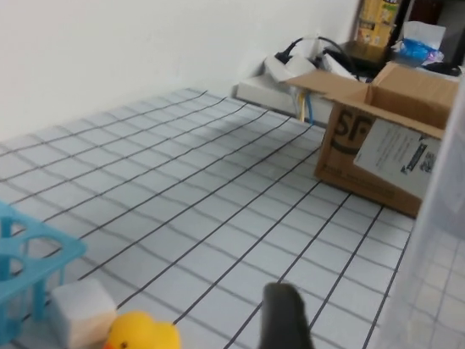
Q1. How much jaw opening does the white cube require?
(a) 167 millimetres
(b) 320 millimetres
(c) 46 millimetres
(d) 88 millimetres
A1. (c)

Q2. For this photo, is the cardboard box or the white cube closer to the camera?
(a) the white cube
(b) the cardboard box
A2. (a)

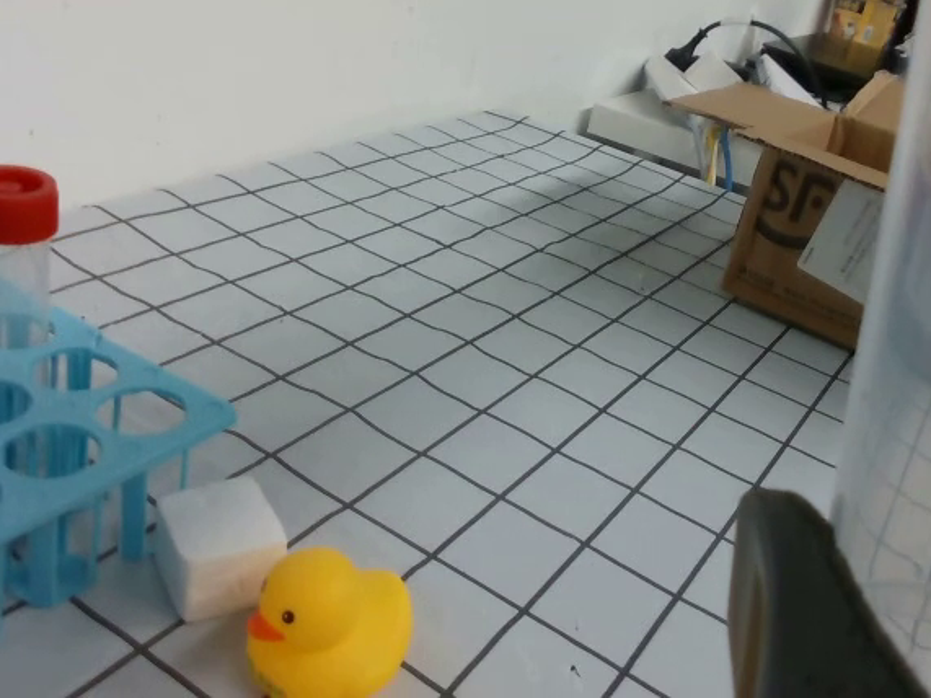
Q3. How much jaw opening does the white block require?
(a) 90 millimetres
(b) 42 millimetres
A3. (b)

